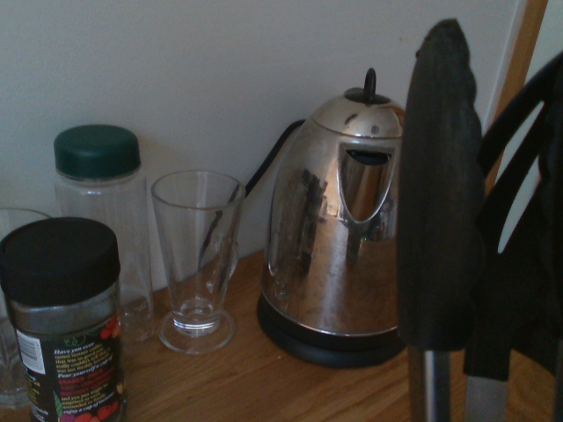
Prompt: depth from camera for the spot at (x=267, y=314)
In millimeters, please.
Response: Maybe 509 millimeters.

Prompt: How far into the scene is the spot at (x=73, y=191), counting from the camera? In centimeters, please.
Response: 39.6 centimeters from the camera.

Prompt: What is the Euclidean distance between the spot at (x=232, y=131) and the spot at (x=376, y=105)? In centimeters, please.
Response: Close to 15.1 centimeters.

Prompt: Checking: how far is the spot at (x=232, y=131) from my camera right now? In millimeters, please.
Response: That's 528 millimeters.

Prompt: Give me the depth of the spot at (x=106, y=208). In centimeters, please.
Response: Depth: 40.7 centimeters.

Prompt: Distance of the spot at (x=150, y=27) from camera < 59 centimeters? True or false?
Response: True.

